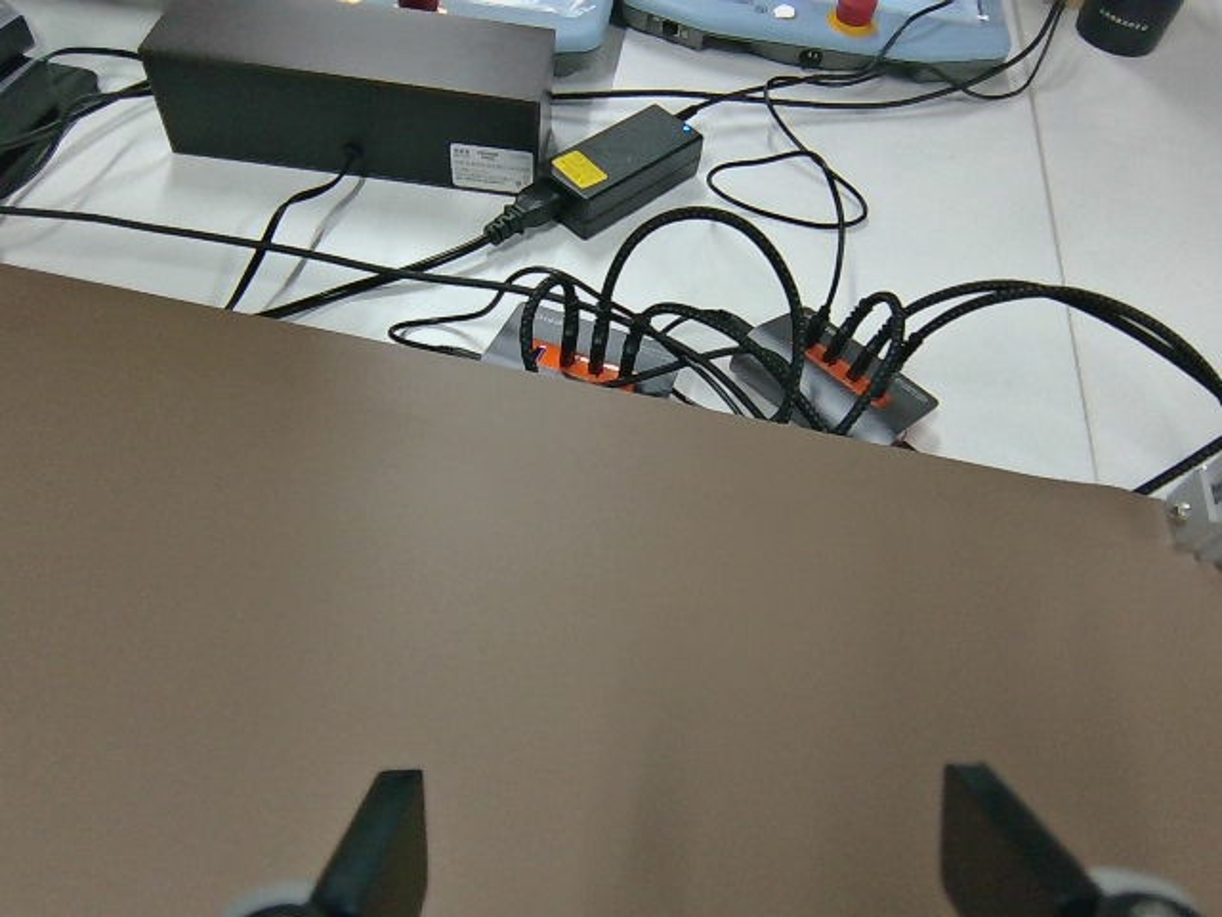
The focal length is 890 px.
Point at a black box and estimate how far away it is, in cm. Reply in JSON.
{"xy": [260, 81], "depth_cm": 48.2}
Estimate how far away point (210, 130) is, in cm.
50.8
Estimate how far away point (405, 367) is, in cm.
36.9
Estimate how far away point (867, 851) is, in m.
0.28
